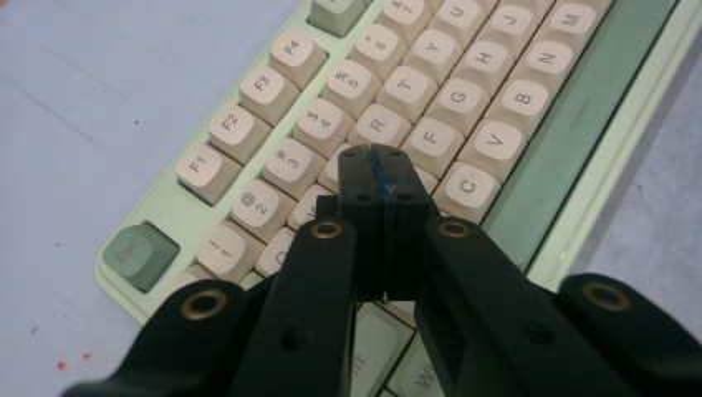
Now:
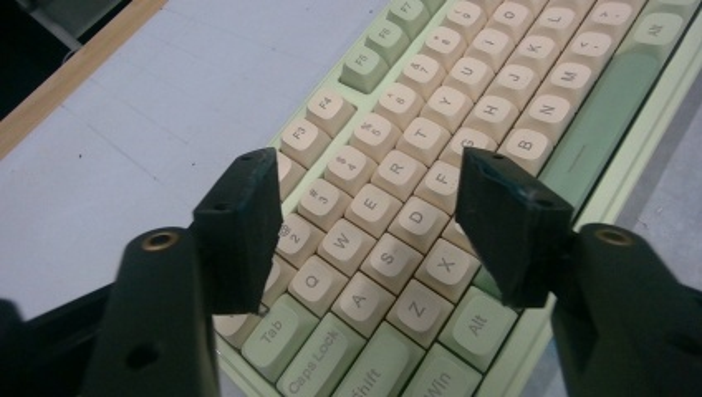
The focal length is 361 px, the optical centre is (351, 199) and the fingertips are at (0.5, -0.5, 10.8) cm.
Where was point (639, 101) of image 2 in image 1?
[645, 49]
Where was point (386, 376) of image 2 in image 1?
[373, 363]
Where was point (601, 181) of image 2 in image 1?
[603, 139]
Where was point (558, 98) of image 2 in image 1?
[560, 44]
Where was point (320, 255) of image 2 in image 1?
[291, 227]
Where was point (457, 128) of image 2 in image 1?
[445, 79]
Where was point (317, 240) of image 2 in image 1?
[287, 210]
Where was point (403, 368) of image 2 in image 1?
[391, 353]
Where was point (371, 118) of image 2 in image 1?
[347, 66]
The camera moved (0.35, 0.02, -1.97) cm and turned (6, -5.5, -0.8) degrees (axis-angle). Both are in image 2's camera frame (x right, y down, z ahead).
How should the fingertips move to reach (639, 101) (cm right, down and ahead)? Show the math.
Match in image 1: (645, 49)
Lens distortion: small
Corrected for the turn = (645, 49) rotated by (-6, 5.5, 0.8) degrees = (696, 85)
Disparity in x = 696 - 639 = 57 px
Pixels from centre = 696 - 351 = 345 px
Depth = (focal length * move right - pixels from centre * move ahead) / disparity = (361 * 0.35 - 345 * (-1.97)) / 57 = (126.35 - (-679.65)) / 57 = 806 / 57 = 14.1 cm
Right of the camera: about 11.4 cm
Down from the camera: about -3.9 cm
From the fingertips = (right, down, depth) - fingertips = (11.4, -3.9, 14.1) - (0.5, -0.5, 10.8) = (10.9, -3.4, 3.3) cm
If I closed now, would that point be between the fingertips? no
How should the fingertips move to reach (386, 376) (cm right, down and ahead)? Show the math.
Match in image 1: (373, 363)
Lens distortion: small
Corrected for the turn = (373, 363) rotated by (-6, 5.5, 0.8) degrees = (408, 414)
Disparity in y = 414 - 376 = 38 px
Pixels from centre = 414 - 199 = 215 px
Depth = (focal length * move down - pixels from centre * move ahead) / disparity = (361 * 0.02 - 215 * (-1.97)) / 38 = (7.22 - (-423.55)) / 38 = 430.77 / 38 = 11.3 cm
Right of the camera = (x - centre x) * depth / focal length = (386 - 351) * 11.3 / 361 = 1.1 cm
Down from the camera = (y - centre y) * depth / focal length = (376 - 199) * 11.3 / 361 = 5.5 cm
From the fingertips = (right, down, depth) - fingertips = (1.1, 5.5, 11.3) - (0.5, -0.5, 10.8) = (0.6, 6.0, 0.5) cm
If I closed now, would that point be between the fingertips? no
